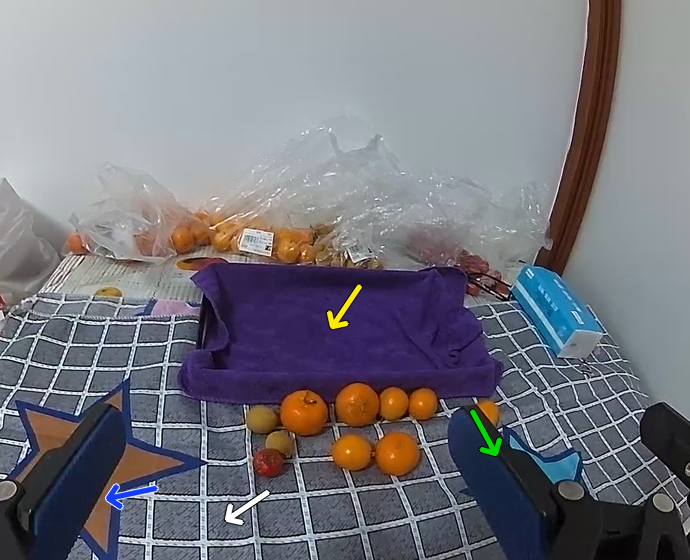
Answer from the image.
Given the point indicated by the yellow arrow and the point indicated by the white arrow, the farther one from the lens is the point indicated by the yellow arrow.
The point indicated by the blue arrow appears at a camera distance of 229 millimetres.
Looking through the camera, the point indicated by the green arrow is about 86 millimetres away.
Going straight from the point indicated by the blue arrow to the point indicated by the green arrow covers 295 millimetres.
